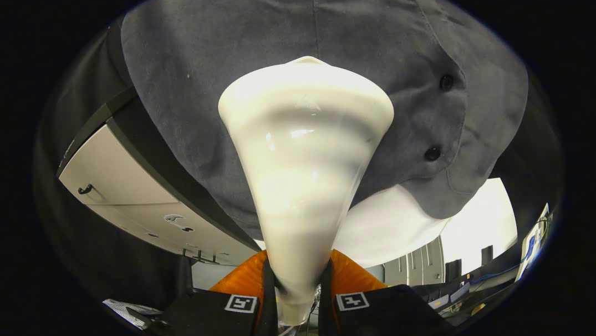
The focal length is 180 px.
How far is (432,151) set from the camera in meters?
0.137

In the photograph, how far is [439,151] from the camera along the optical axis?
0.442 ft

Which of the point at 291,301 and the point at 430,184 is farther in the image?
the point at 430,184

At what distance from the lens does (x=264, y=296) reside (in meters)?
0.066

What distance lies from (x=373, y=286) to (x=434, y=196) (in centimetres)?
17.9

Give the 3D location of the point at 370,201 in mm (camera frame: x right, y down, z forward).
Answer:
(84, 45, 193)

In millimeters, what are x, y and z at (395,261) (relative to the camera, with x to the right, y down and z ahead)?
(554, 606, 764)

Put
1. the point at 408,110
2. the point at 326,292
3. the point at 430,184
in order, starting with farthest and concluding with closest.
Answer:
the point at 430,184, the point at 408,110, the point at 326,292

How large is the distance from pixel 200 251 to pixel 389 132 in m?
0.724

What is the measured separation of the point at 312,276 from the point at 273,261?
2.7 centimetres

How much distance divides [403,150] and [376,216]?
4.56 inches

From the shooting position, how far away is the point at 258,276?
0.086 meters

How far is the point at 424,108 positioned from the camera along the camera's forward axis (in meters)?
0.114

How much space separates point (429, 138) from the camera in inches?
5.12

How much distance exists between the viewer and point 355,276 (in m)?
0.082

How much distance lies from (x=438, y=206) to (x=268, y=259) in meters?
0.233

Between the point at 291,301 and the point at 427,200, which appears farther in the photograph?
the point at 427,200

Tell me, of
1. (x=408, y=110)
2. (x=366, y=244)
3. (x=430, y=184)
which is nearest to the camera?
(x=408, y=110)

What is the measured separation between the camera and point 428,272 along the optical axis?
1.349 feet

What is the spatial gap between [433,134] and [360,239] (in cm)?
20.1

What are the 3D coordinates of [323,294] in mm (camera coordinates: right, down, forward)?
(13, 73, 67)

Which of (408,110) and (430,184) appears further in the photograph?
(430,184)

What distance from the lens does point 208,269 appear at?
1.041m
